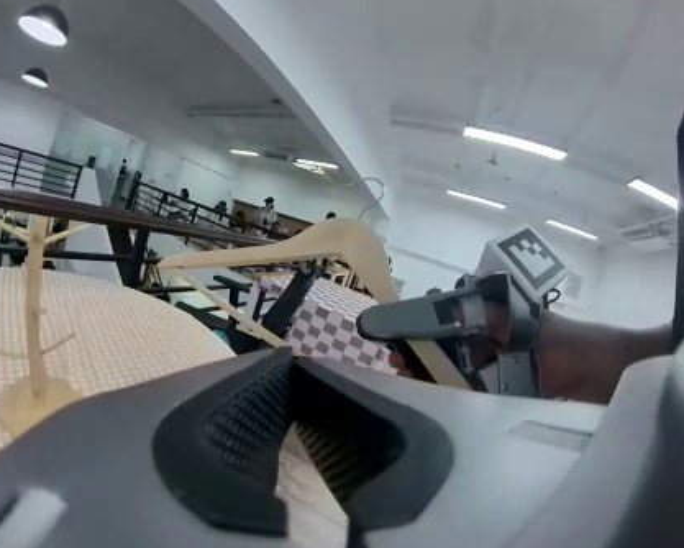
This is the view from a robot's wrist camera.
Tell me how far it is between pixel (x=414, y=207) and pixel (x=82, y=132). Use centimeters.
930.9cm or so.

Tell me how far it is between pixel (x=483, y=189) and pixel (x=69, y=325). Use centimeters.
748.9cm or so.

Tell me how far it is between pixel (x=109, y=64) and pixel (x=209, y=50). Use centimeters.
315.0cm or so.

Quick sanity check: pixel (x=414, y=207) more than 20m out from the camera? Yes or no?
no

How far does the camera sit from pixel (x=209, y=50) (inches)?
Pixel (x=209, y=50) sits about 110.4in away.

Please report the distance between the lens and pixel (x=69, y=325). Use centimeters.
Its depth is about 41.6cm.

